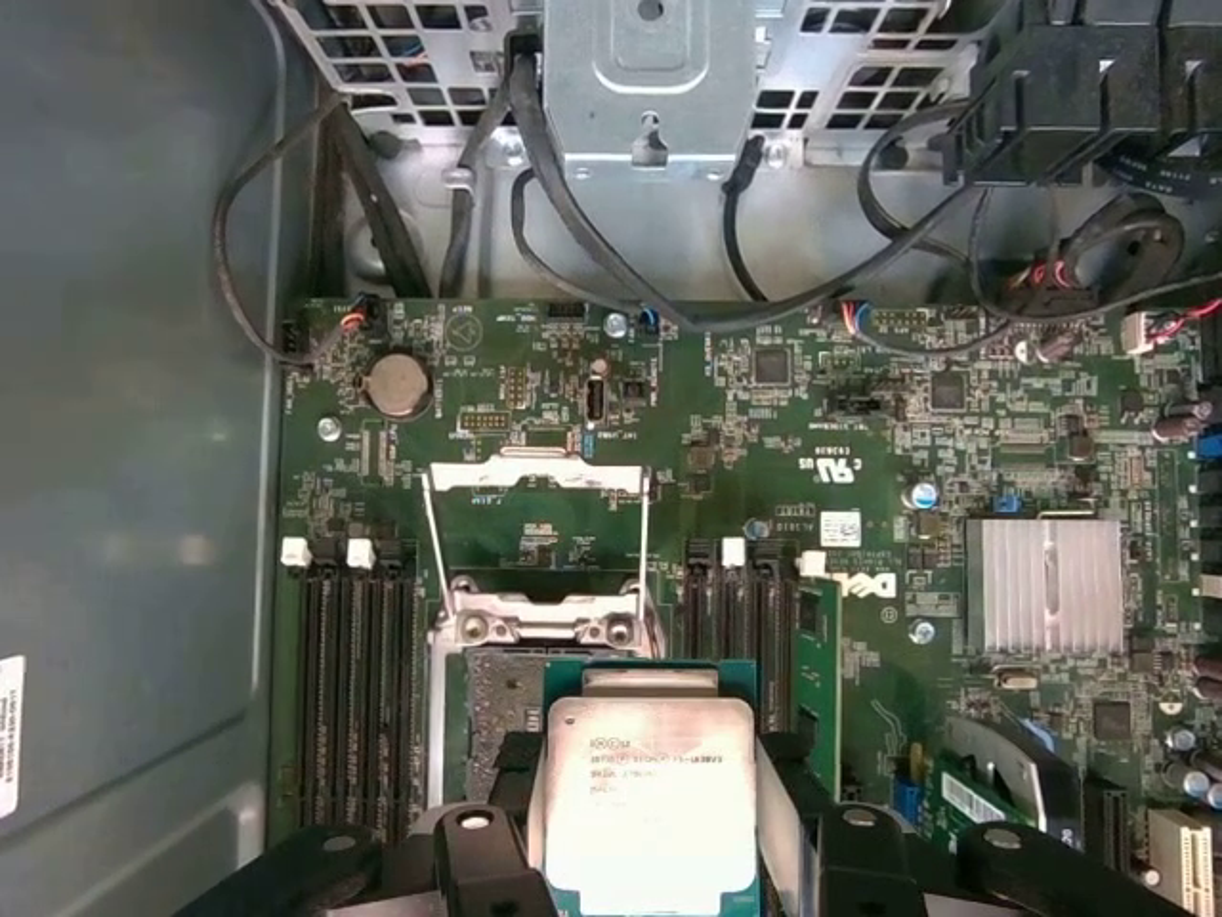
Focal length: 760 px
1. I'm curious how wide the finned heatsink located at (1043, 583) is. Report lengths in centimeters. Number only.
4.7
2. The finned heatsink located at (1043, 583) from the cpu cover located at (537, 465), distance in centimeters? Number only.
16.2
